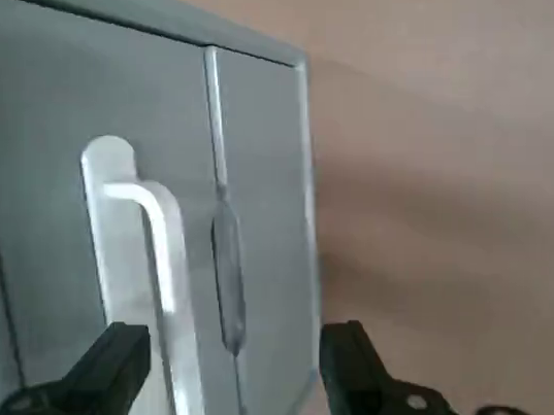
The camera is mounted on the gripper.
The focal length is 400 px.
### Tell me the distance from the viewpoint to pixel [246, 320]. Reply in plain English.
Looks like 11.6 inches.

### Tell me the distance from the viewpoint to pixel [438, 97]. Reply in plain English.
Looks like 13.8 inches.

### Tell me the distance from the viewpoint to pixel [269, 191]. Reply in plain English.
Looks like 12.9 inches.

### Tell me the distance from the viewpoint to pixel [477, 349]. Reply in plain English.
Looks like 14.9 inches.

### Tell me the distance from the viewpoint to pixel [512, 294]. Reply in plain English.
Looks like 14.1 inches.

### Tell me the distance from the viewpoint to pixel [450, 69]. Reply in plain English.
Looks like 13.5 inches.

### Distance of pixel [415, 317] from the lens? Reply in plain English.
Roughly 15.6 inches from the viewpoint.

